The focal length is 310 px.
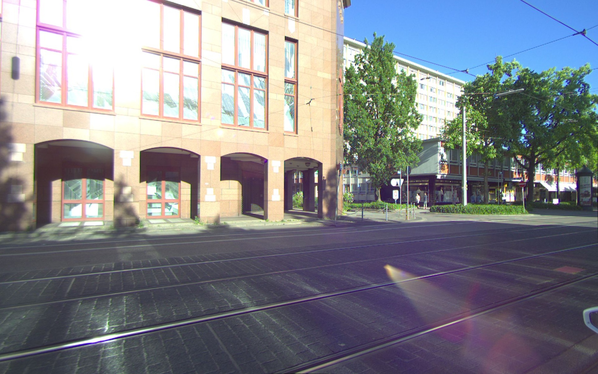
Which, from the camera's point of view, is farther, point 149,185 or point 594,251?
point 149,185

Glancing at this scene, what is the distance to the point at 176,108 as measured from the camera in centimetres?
1503

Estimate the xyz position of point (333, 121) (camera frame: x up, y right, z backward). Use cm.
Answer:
(413, 203, -1939)

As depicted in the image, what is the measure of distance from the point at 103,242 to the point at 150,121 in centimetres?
723

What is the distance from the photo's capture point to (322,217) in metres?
17.4

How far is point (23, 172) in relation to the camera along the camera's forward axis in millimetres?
11966

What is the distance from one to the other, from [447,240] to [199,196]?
1142cm

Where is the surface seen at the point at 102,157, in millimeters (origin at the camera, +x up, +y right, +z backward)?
(1578, -10386, -15986)

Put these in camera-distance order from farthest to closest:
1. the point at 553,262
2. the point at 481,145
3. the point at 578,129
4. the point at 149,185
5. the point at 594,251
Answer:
1. the point at 578,129
2. the point at 481,145
3. the point at 149,185
4. the point at 594,251
5. the point at 553,262

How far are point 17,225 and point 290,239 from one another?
10.7 m

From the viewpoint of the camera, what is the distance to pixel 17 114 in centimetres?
1187

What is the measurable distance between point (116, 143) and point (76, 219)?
3.67 meters

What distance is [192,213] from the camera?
15155 mm

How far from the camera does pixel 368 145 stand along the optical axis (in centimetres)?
3693

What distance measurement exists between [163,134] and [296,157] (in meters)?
8.55

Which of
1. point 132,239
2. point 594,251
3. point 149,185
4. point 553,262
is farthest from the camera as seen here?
point 149,185

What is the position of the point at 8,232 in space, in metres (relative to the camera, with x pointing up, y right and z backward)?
(-1.45, -10.13, -10.61)

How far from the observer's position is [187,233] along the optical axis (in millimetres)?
11015

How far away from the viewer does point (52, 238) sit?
9410mm

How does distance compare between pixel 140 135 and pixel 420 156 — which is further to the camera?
pixel 420 156

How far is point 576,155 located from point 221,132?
52831 millimetres

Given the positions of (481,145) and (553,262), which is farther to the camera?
(481,145)

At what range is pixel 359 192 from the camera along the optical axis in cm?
6261
